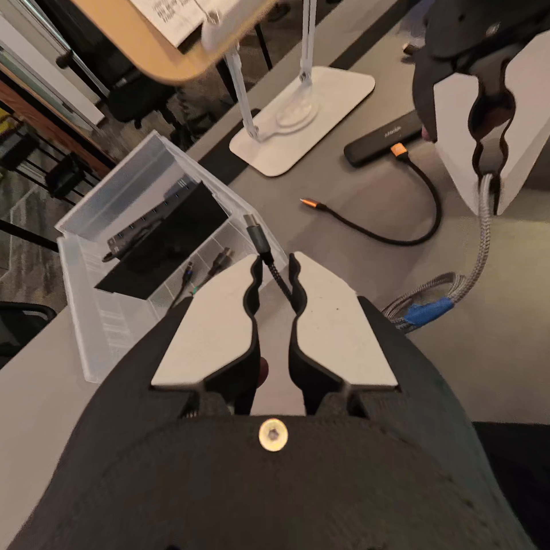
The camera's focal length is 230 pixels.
Does the camera see the spot at pixel (520,345) at a greater distance than the grey table @ (342,247)? (yes/no)
no

What's the camera depth reading for the black hub @ (383,138)?
around 298 millimetres

Depth of the spot at pixel (291,40) from the viewer?
around 2029 millimetres

Compute the depth of the spot at pixel (88,442) in camera coordinates.
around 51 millimetres

Say which is nearer to the lens: the spot at pixel (360,277) or the spot at pixel (189,195).
the spot at pixel (360,277)

